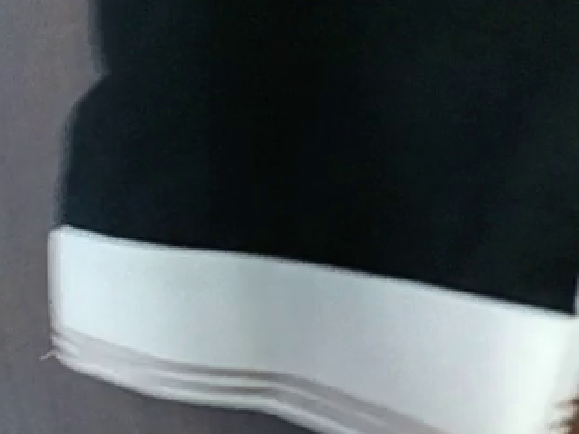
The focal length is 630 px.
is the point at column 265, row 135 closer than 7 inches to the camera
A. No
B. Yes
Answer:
B
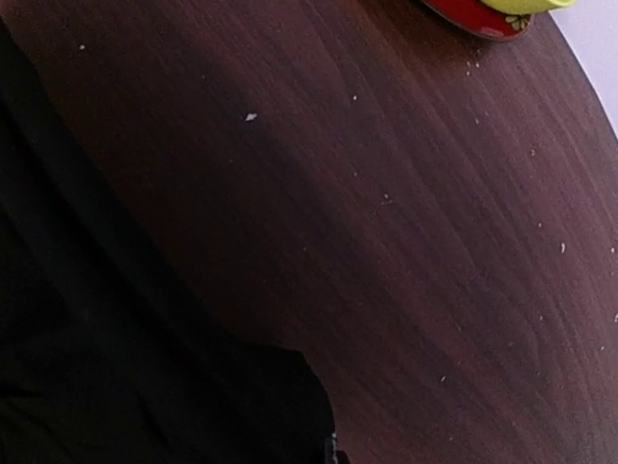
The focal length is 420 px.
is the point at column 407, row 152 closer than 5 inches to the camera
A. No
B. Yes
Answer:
A
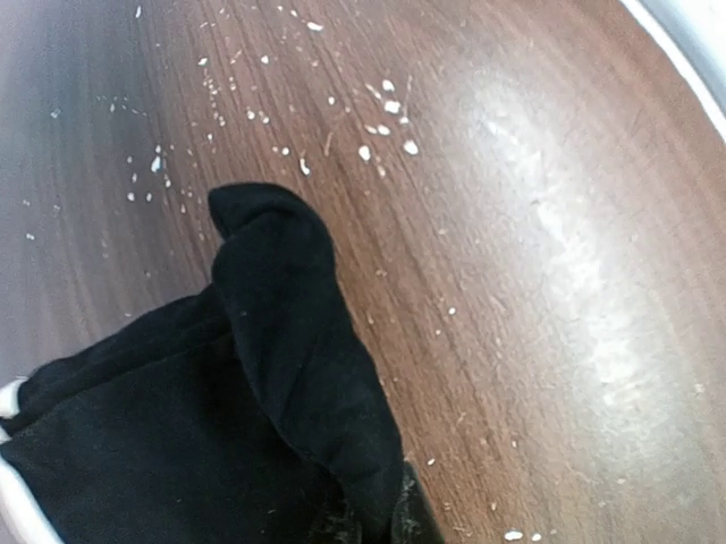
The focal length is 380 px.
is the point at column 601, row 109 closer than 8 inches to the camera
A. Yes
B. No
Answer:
A
